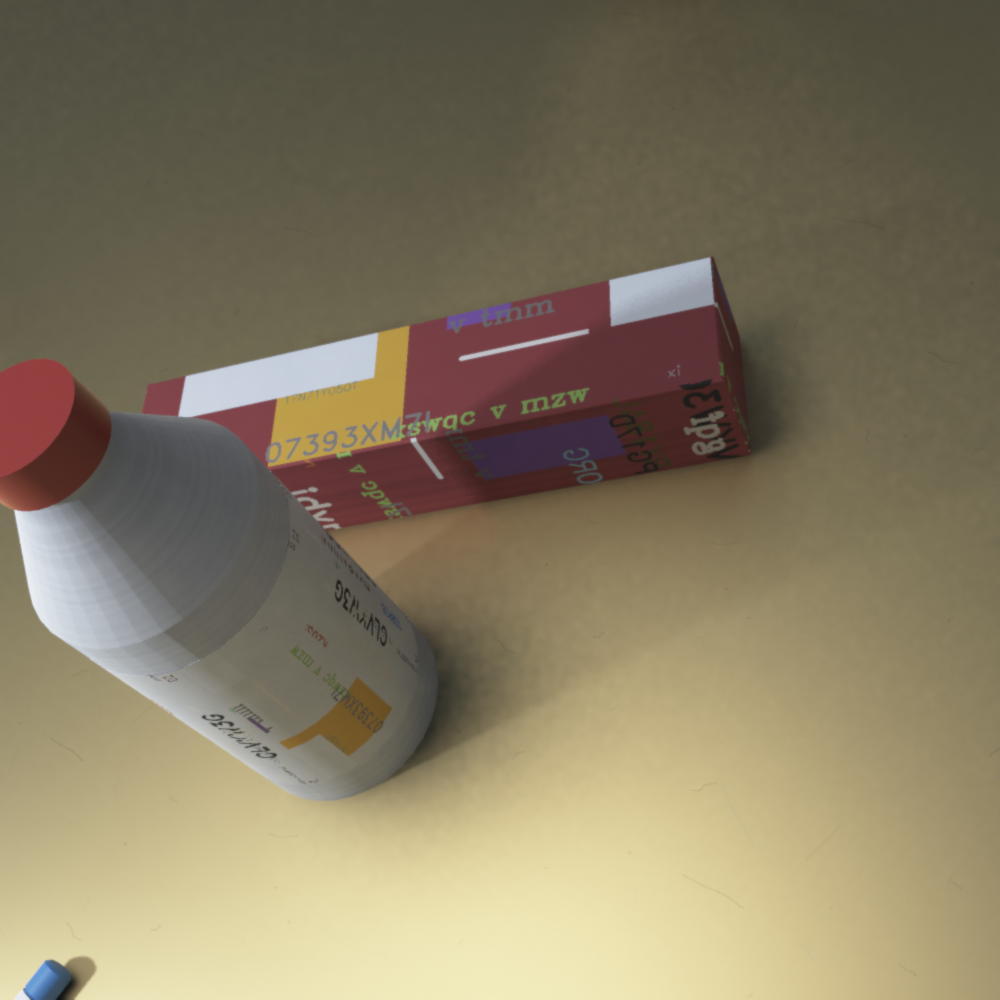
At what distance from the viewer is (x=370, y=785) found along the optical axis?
370 millimetres

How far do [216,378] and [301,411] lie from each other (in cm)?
4.0

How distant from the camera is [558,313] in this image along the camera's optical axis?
385 millimetres

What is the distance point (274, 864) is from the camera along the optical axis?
370 mm

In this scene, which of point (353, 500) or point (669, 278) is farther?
point (353, 500)

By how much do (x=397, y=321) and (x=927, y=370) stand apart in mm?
185

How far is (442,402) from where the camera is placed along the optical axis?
38.3 cm

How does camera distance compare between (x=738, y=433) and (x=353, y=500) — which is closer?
(x=738, y=433)

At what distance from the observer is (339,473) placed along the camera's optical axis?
0.396 meters

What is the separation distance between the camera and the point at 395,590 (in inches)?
15.92

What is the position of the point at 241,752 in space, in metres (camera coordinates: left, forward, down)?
(0.069, 0.345, 0.067)

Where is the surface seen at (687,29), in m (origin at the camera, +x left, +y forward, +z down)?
(-0.071, 0.489, -0.178)

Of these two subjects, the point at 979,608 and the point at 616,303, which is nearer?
the point at 979,608

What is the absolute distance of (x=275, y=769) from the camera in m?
0.354

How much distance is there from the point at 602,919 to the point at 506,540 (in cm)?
12.0

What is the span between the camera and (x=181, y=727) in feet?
1.333

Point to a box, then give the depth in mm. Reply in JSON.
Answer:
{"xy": [491, 399], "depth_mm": 377}

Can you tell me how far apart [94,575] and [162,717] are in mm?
142
